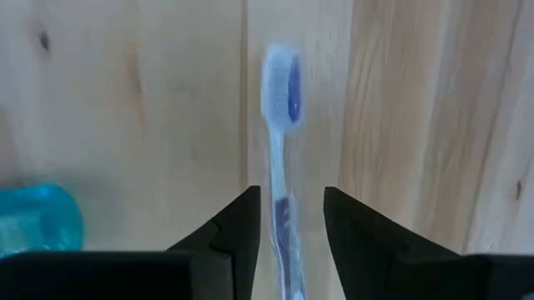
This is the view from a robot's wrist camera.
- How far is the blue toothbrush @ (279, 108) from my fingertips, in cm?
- 3.8 centimeters in a straight line.
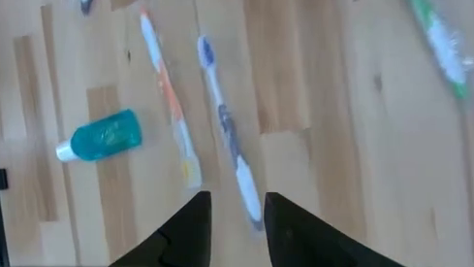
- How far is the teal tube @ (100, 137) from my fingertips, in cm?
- 23.7 centimeters in a straight line.
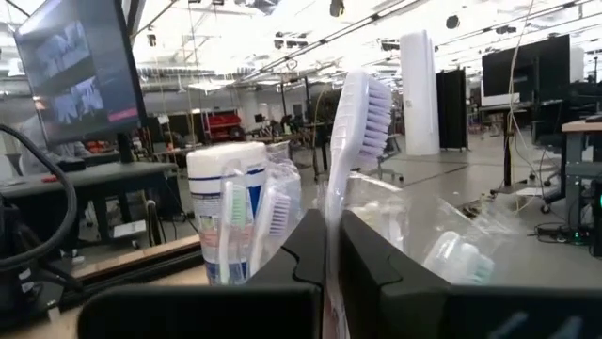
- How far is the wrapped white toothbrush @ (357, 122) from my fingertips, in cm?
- 3.7 centimeters in a straight line.
